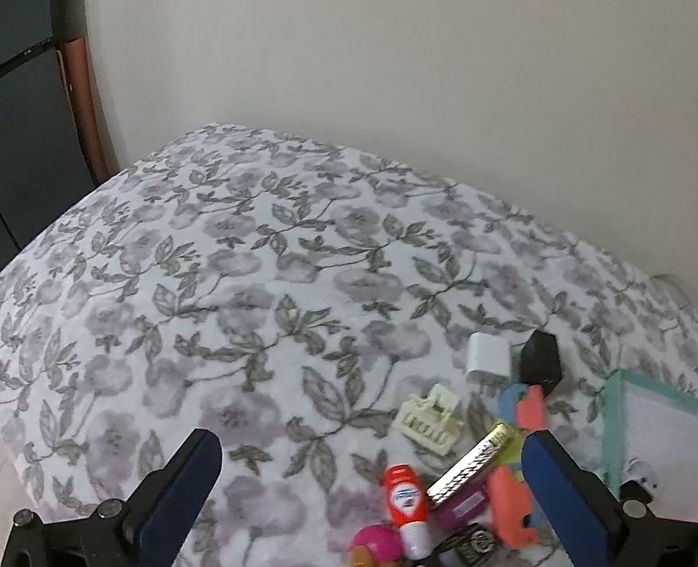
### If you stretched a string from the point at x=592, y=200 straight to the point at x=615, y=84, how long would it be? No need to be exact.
about 0.19 metres

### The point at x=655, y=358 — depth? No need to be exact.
about 0.31 metres

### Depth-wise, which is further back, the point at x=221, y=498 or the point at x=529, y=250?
the point at x=529, y=250

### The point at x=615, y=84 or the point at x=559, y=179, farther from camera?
the point at x=559, y=179

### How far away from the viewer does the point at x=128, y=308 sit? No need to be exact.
about 0.35 metres

